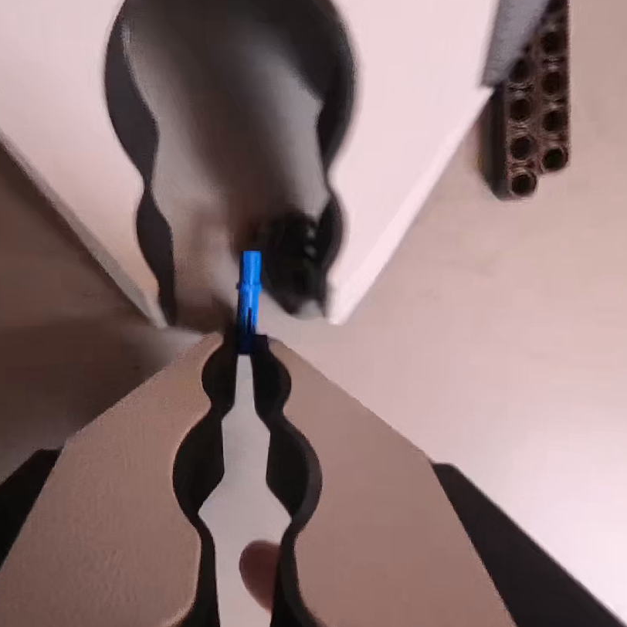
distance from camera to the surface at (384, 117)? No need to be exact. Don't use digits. ten centimetres
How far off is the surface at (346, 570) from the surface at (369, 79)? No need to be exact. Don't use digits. seven centimetres
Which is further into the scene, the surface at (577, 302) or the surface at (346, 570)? the surface at (577, 302)
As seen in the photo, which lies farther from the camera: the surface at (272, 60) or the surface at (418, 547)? the surface at (272, 60)
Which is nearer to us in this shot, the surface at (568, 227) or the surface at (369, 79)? the surface at (369, 79)
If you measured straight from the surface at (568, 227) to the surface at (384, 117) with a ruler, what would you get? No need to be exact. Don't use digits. eight centimetres
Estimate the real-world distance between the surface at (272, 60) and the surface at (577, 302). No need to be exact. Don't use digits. nine centimetres
